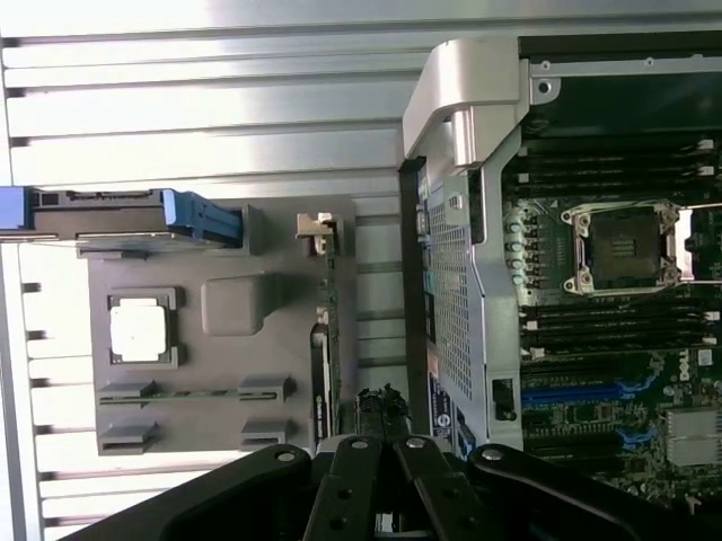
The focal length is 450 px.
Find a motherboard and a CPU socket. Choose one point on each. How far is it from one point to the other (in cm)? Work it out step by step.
Motherboard: pixel (613, 220), depth ~ 35.6 cm
CPU socket: pixel (625, 245), depth ~ 35.7 cm
Gap in the image plane ~ 2.3 cm
Depth gap = 35.7 - 35.6 = 0.1 cm
Distance = sqrt(gap in the image plane**2 + depth gap**2) = sqrt(2.3**2 + 0.1**2) = 2.3 cm
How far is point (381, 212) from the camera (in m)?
0.371
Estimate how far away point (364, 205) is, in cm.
37.0
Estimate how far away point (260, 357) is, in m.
0.366
